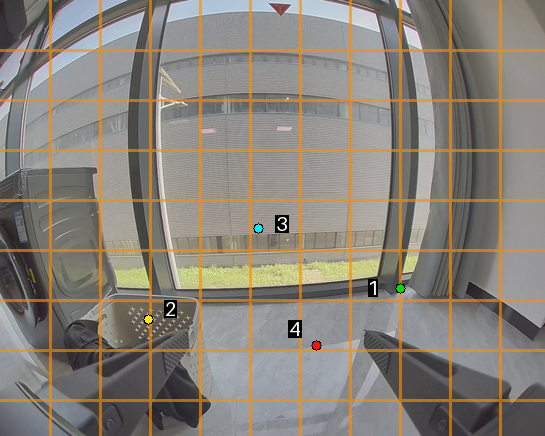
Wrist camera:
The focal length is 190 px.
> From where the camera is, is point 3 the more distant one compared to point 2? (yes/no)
Yes.
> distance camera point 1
1.125 m.
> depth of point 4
0.719 m.
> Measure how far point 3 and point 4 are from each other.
0.681 m.
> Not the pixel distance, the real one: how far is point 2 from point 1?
1.491 m.
